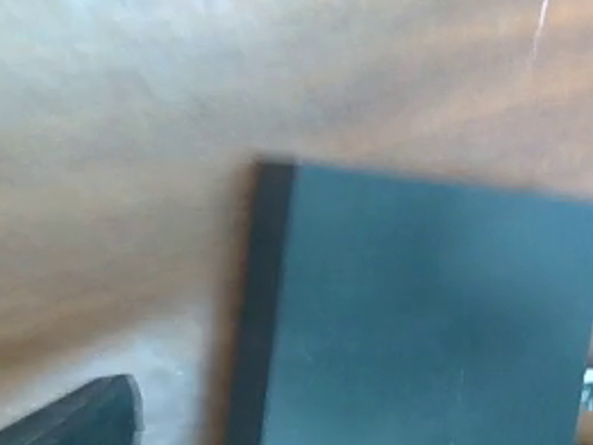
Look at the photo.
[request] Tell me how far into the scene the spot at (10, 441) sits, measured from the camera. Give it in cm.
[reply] 11.7 centimeters
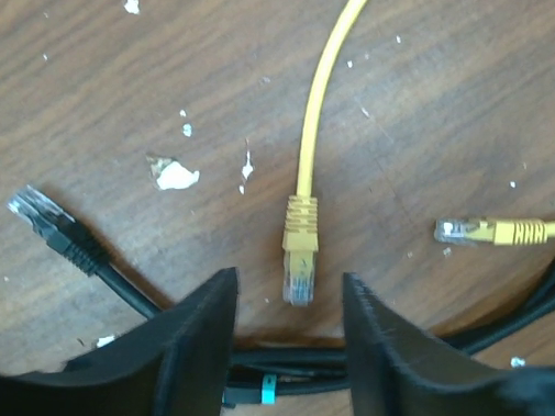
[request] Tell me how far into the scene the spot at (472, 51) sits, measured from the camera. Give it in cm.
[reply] 17.4 centimeters
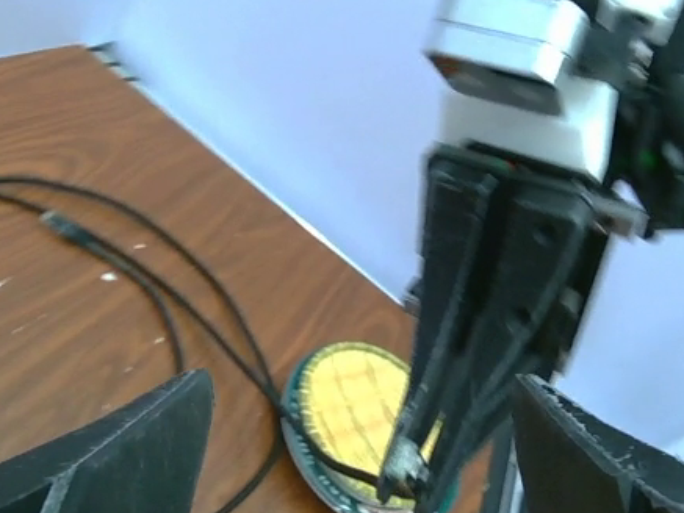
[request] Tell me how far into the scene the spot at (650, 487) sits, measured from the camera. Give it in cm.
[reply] 7.5 centimeters
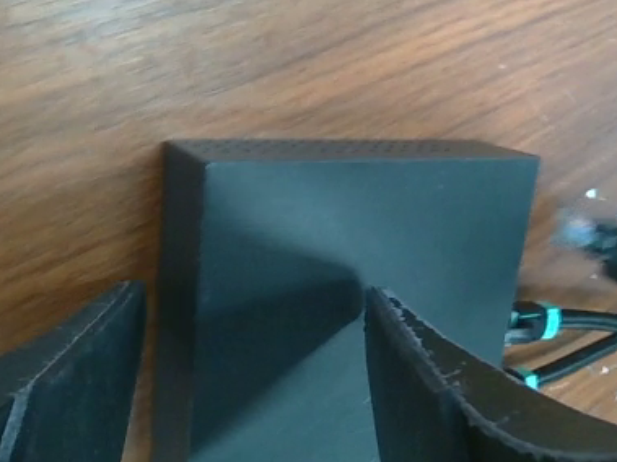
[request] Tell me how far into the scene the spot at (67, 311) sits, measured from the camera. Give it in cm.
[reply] 14.5 centimeters
